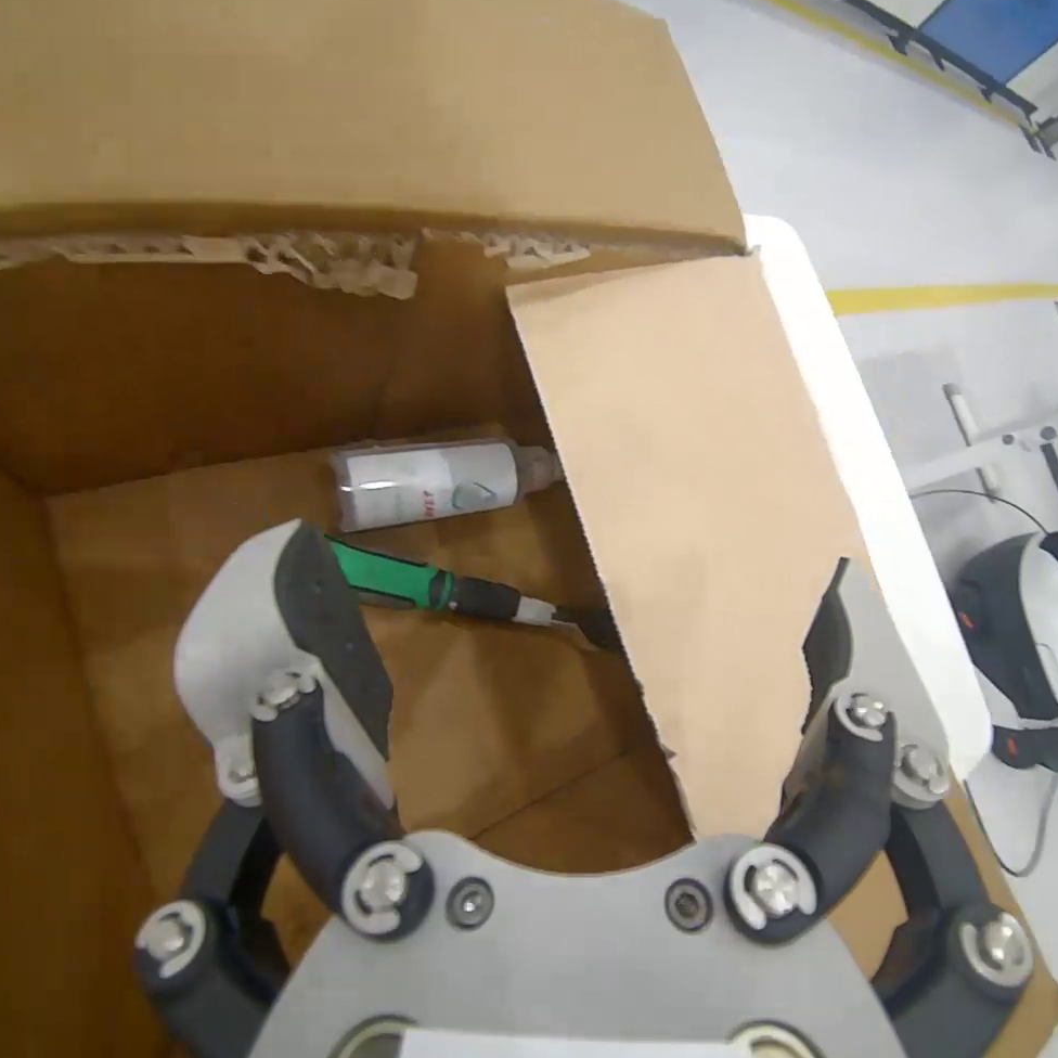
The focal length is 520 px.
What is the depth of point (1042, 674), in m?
1.377
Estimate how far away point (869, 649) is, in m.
0.097
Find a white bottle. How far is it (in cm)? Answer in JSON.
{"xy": [390, 485], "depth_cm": 25.6}
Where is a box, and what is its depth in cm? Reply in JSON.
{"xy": [193, 230], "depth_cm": 12.8}
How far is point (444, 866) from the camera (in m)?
0.062
